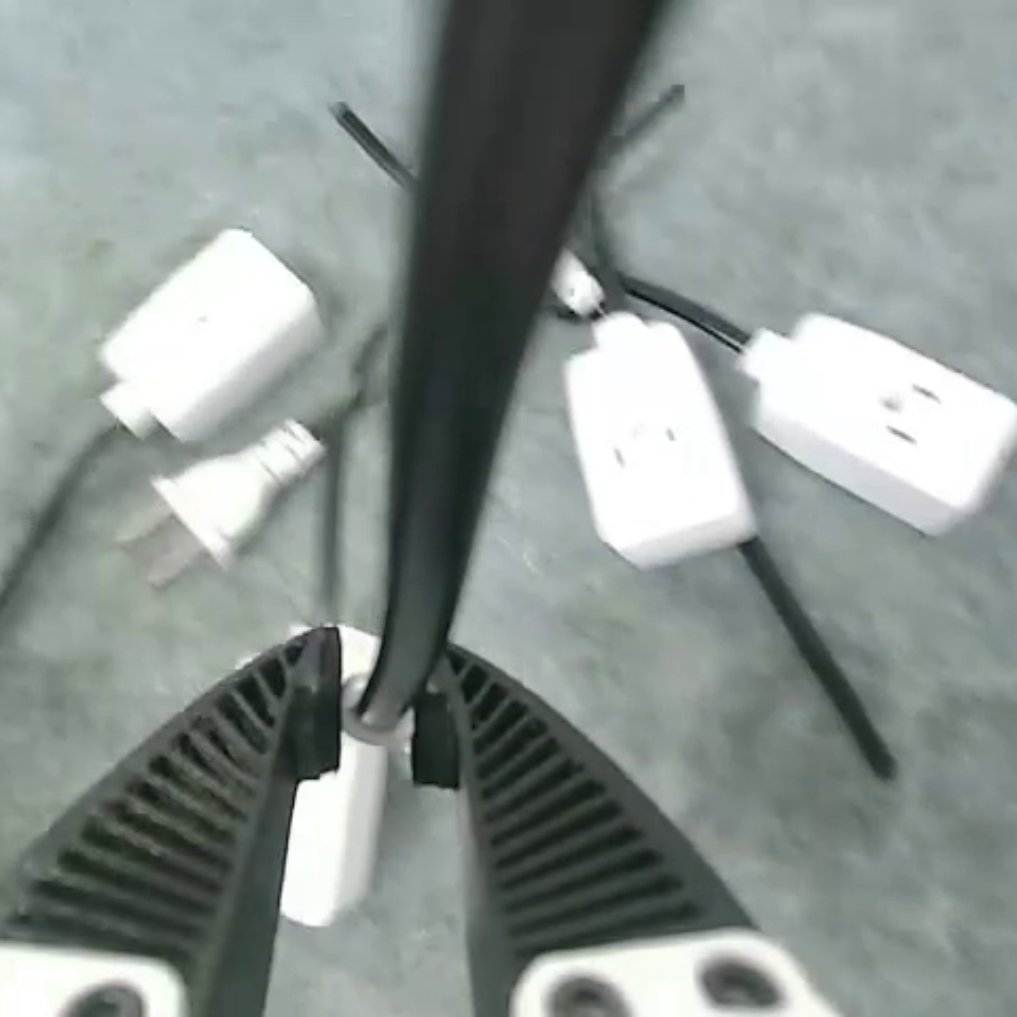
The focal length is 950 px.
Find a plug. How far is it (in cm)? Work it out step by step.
Location: (903, 433)
Endpoints: (746, 349), (995, 480)
Size in pixels = √((995 - 746)² + (480 - 349)²) = 281 px
True size ≈ 6.0 cm
Distance = focal length × true size / size in pixels = 950 × 6.0 / 281 = 20.3 cm
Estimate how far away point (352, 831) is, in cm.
20.5
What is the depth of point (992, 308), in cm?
24.0
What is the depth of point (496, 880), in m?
0.089
